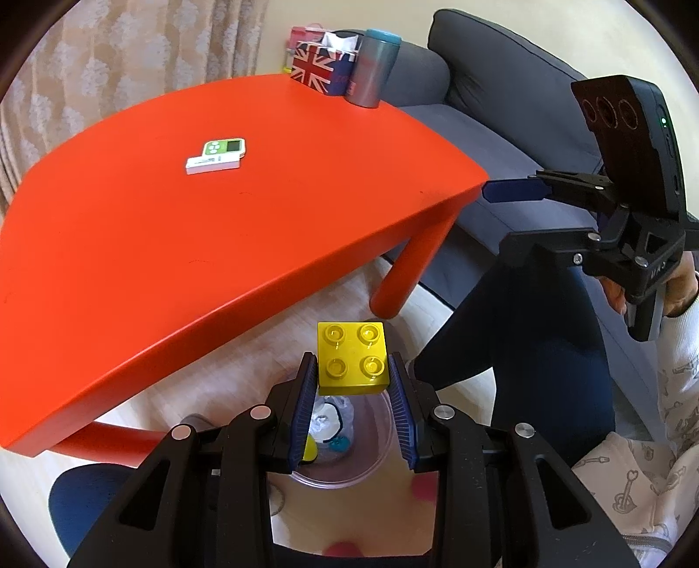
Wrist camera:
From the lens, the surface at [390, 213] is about 24.5 cm away.
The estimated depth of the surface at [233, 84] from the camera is 37.8 cm.
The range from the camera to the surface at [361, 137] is 32.4 cm.
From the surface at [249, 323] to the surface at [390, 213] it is 16.0 cm.
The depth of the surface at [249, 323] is 19.0 cm.
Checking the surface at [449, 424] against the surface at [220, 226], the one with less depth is the surface at [449, 424].
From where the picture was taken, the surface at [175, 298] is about 15.0 cm away.
